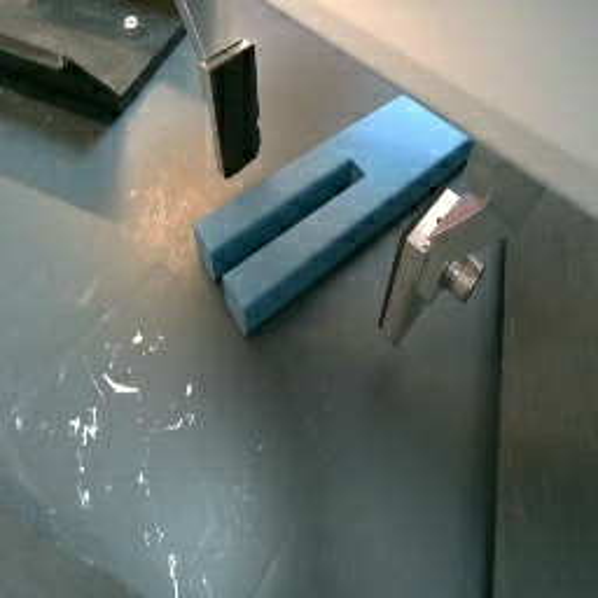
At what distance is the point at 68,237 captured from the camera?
163 mm

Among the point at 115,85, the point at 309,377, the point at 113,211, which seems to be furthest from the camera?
the point at 115,85

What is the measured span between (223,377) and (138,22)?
188 millimetres

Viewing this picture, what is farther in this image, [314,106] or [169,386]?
[314,106]

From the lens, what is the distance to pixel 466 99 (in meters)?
0.07

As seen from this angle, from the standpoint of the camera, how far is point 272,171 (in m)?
0.19

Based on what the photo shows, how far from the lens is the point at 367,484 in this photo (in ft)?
0.40

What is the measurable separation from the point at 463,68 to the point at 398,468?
96 millimetres

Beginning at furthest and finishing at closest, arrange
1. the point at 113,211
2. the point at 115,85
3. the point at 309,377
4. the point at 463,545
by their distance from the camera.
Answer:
the point at 115,85 → the point at 113,211 → the point at 309,377 → the point at 463,545

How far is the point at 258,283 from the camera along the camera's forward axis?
137 millimetres

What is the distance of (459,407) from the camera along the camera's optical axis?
134 millimetres

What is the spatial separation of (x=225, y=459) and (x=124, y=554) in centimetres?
3.6

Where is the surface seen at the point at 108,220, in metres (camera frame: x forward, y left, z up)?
(0.168, 0.085, 0.027)

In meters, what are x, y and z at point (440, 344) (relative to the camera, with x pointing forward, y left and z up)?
(0.146, -0.059, -0.014)

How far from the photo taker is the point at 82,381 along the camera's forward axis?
134mm

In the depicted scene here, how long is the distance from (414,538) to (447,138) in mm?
137

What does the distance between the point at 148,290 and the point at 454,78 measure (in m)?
0.13

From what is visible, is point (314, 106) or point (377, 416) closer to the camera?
point (377, 416)

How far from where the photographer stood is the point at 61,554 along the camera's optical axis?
4.15 inches

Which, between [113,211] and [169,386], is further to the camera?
[113,211]

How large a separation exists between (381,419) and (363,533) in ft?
0.10

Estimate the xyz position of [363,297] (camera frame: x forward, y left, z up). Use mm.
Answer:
(154, -30, 0)

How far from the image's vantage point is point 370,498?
0.393 feet
